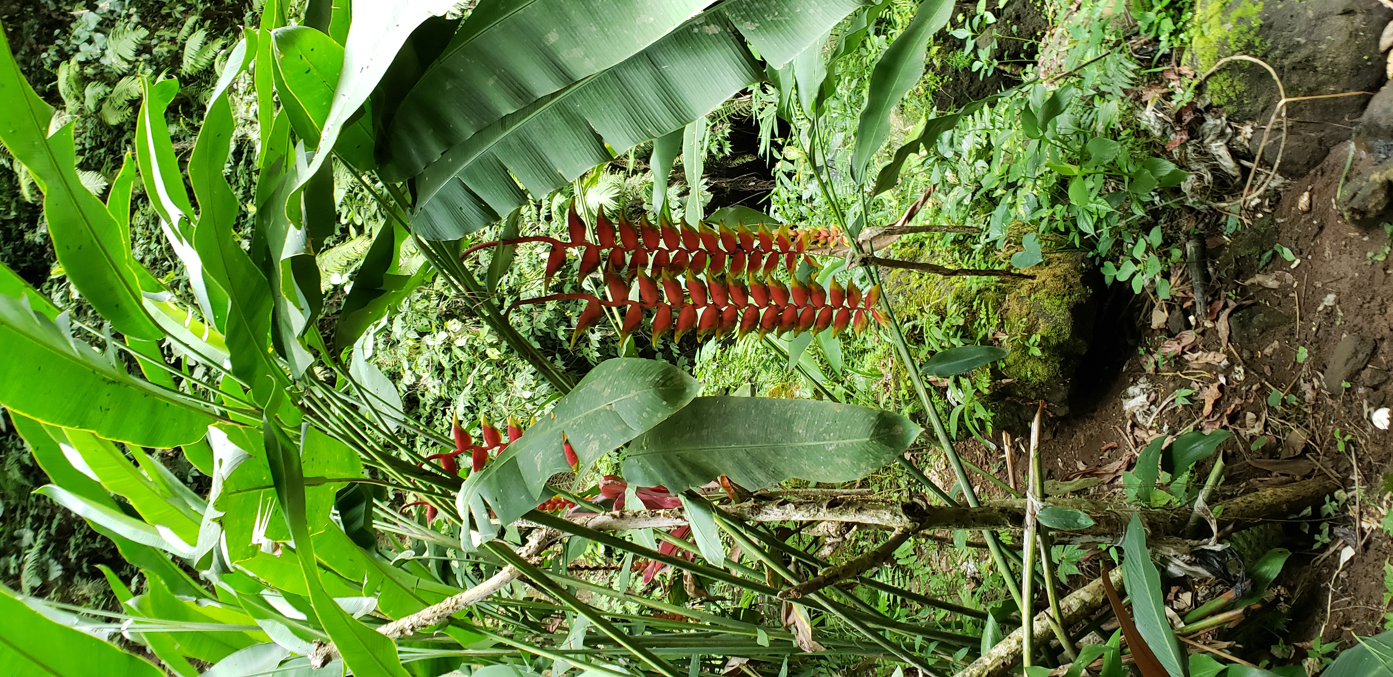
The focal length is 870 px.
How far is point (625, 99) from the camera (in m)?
1.111
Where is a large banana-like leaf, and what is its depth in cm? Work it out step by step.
Location: (765, 442)
Edges: (628, 450), (918, 434)
Span in the image = sqrt((918 - 628)^2 + (450 - 434)^2) = 290 px
Real span: about 35.1 cm
Distance from the camera = focal length * real span / span in the image = 870 * 35.1 / 290 = 105.3 cm
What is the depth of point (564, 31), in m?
1.007
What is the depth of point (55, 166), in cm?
102.0
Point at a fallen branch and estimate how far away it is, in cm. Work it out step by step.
Location: (449, 603)
Edges: (315, 667), (560, 534)
Span in the image = sqrt((560 - 315)^2 + (667 - 534)^2) = 279 px
Real span: about 40.8 cm
Distance from the camera = focal length * real span / span in the image = 870 * 40.8 / 279 = 127.2 cm
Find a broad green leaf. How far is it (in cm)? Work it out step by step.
Location: (580, 125)
Edges: (413, 215), (744, 45)
Span in the image = sqrt((744 - 413)^2 + (215 - 45)^2) = 372 px
Real span: about 47.8 cm
Distance from the camera = focal length * real span / span in the image = 870 * 47.8 / 372 = 111.8 cm
